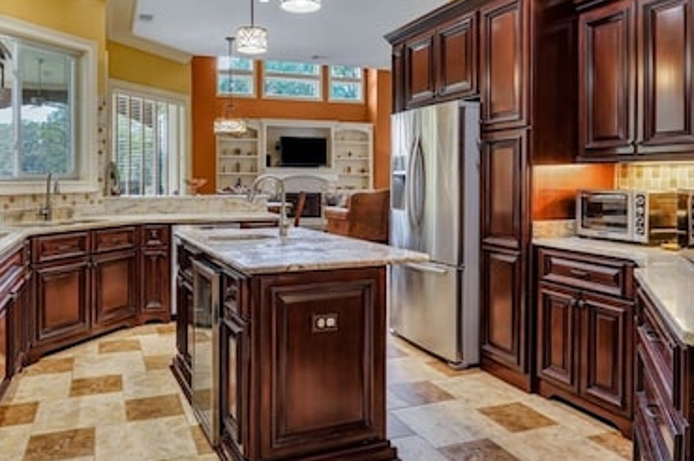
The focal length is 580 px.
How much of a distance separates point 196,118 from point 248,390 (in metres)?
9.31

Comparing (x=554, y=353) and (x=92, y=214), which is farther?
(x=92, y=214)

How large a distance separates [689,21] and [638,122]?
553mm

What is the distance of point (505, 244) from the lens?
370cm

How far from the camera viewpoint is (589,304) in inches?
126

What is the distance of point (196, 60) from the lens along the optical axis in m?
10.7

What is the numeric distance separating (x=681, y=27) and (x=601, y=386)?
1.88m

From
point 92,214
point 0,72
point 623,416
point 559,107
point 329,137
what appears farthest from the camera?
point 329,137

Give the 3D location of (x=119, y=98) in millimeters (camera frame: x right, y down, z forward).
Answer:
(-3306, -1919, 7955)

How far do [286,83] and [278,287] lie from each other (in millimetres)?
10198

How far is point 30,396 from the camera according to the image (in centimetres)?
330

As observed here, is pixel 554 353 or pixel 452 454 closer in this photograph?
pixel 452 454

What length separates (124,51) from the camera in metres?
7.83

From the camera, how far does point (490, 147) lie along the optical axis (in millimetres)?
3796

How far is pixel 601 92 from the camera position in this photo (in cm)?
345

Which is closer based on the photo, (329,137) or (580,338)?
(580,338)

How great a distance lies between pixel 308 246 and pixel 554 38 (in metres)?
2.02

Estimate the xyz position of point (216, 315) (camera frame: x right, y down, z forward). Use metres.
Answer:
(-0.60, 0.38, 2.64)

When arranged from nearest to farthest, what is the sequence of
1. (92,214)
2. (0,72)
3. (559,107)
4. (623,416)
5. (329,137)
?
(0,72), (623,416), (559,107), (92,214), (329,137)

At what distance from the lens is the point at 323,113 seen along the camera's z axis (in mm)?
12295

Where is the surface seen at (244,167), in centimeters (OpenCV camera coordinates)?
(-214, -132, 1172)

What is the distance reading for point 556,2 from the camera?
11.5ft

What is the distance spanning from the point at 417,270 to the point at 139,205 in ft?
8.99
